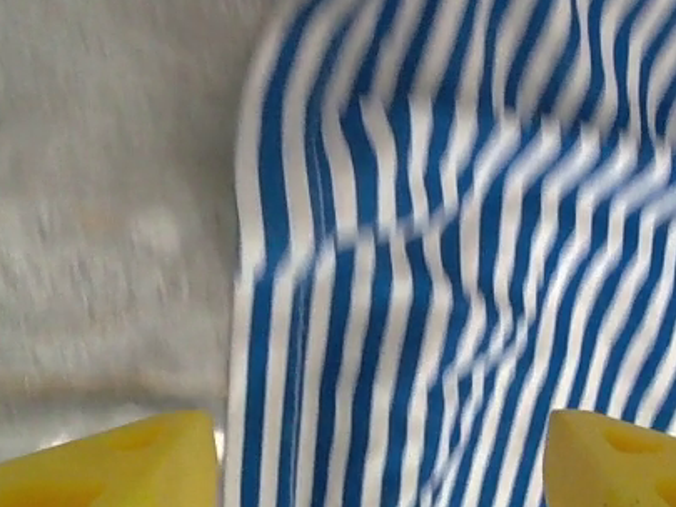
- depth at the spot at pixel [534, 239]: 16cm
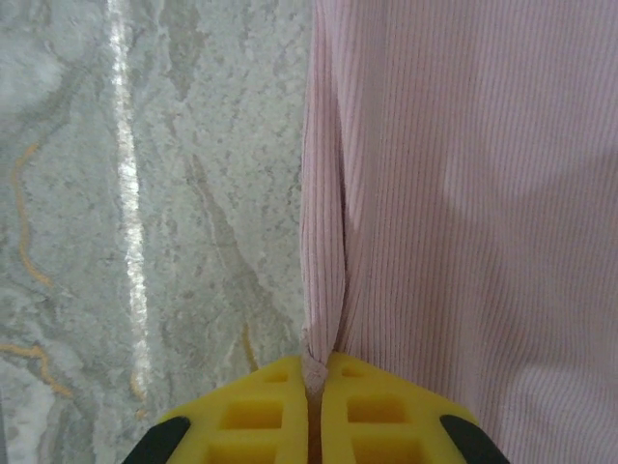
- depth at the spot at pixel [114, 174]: 9cm
